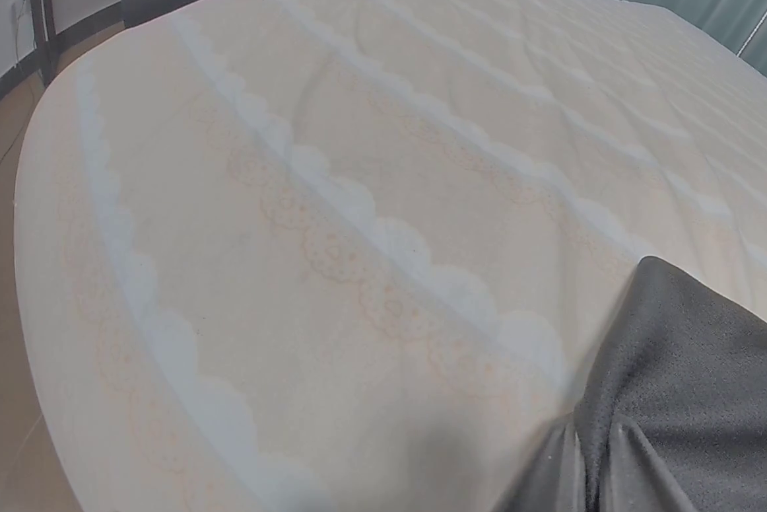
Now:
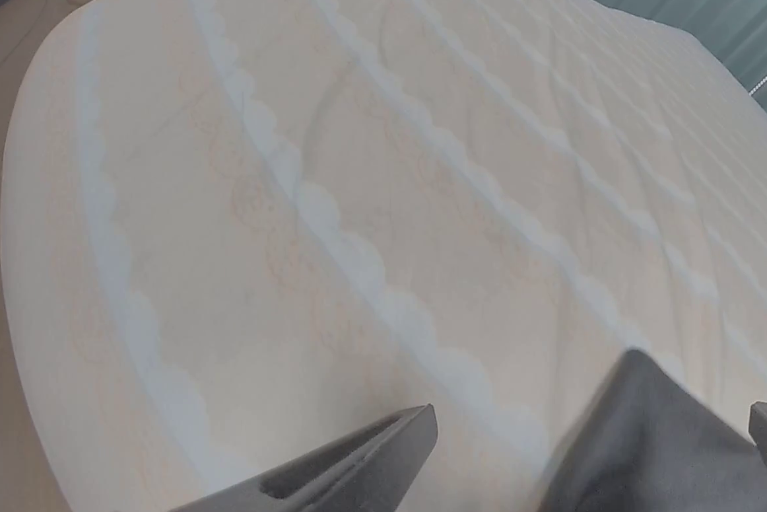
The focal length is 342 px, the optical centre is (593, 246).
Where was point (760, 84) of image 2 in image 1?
[745, 44]
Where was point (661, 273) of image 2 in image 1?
[665, 196]
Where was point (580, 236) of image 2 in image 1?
[573, 167]
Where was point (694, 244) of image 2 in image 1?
[696, 172]
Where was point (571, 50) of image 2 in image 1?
[543, 25]
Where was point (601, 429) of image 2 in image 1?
[620, 332]
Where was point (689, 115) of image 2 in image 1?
[673, 70]
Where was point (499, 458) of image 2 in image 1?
[508, 371]
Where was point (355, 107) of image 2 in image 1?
[339, 84]
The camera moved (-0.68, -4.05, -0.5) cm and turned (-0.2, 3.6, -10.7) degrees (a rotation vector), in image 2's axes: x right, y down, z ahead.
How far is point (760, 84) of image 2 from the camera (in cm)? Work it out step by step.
Same point in image 1: (745, 44)
Lens distortion: too large to triangulate
Estimated depth ≈ 128.5 cm
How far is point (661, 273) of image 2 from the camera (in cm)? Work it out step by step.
Same point in image 1: (665, 196)
Lens distortion: small
Corrected for the turn = (665, 196) rotated by (0.2, -3.6, 10.7) degrees = (651, 207)
Parallax in y = 207 - 273 = -66 px
Pixels from centre = 207 - 246 = -39 px
Depth = (focal length · move down - pixels from centre · move ahead) / parallax = (342 · (-4.05) - (-39) · (-0.5)) / (-66) = (-1385.1 - 19.5) / (-66) = -1404.6 / (-66) = 21.3 cm
